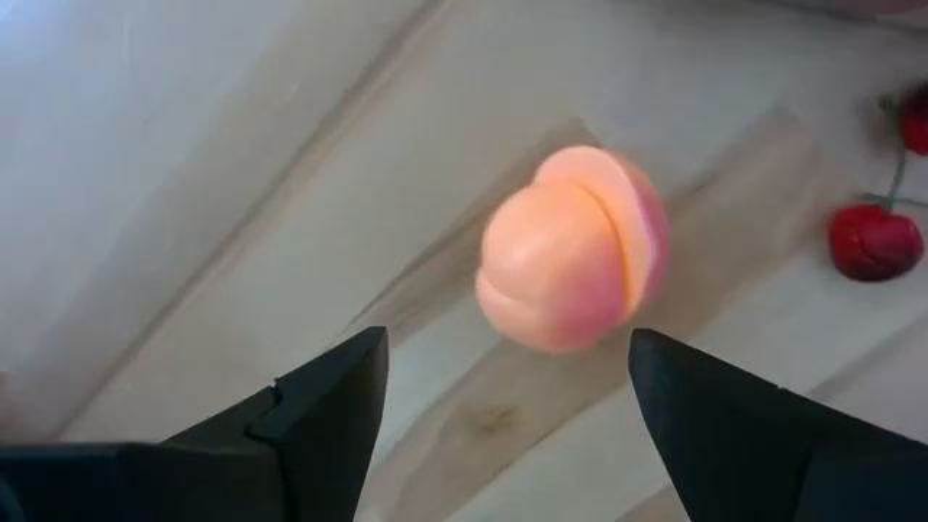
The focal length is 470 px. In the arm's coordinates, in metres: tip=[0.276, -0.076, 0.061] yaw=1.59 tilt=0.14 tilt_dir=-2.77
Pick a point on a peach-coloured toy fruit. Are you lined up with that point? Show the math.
Peach-coloured toy fruit: at (573, 247)
Going straight down, the gripper lands at: (508, 314)
Error right in the image ≈ 0.018 m
Error up in the image ≈ 0.020 m
Image right, in the arm's axes = (cos(yaw), sin(yaw)) = (cos(1.59), sin(1.59)) = (-0.019, 1.000)
Image up, in the arm's axes = (-sin(yaw), cos(yaw)) = (-1.000, -0.019)
Move = error right × image right + error up × image up = 0.018 × (-0.019, 1.000) + 0.020 × (-1.000, -0.019) = (-0.020, 0.018) m
Goal = tip + move = (0.276, -0.076) + (-0.020, 0.018) = (0.256, -0.058) m
Distance to move = √((-0.020)² + 0.018²) = 0.027 m
Lined up (within 0.02 m)? 0.027 ≥ 0.02, so no
